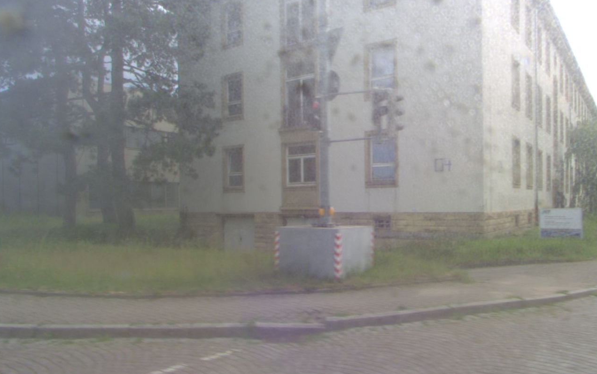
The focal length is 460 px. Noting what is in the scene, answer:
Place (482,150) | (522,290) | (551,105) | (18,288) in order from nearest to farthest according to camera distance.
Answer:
(522,290) < (18,288) < (482,150) < (551,105)

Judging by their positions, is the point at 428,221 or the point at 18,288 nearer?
the point at 18,288

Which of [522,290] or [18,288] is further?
[18,288]

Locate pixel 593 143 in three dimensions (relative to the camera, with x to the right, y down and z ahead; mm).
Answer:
(20137, -2891, 29418)

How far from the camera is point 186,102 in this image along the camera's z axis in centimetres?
1878

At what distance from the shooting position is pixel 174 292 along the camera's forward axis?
7996mm

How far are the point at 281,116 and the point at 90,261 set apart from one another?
1383cm

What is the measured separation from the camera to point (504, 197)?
59.5 feet

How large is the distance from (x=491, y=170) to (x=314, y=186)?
298 inches

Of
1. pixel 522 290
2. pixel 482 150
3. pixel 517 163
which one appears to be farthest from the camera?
pixel 517 163

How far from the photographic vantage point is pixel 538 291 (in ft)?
24.9

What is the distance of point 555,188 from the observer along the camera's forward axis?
98.8 feet

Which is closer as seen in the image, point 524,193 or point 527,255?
point 527,255

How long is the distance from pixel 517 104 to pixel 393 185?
24.9 ft

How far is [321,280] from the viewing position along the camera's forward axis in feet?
27.2

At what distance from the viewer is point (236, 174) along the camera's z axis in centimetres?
2392

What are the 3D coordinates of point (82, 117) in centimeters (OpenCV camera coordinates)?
(-860, -266, 1997)

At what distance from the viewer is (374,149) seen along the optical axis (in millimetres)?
21664

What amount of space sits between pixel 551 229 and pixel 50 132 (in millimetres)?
17082

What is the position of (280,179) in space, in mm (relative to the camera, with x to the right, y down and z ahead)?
(-776, -351, 21922)

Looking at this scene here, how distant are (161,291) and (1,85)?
18.7 metres

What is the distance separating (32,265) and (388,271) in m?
6.78

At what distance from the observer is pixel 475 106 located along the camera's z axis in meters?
16.2
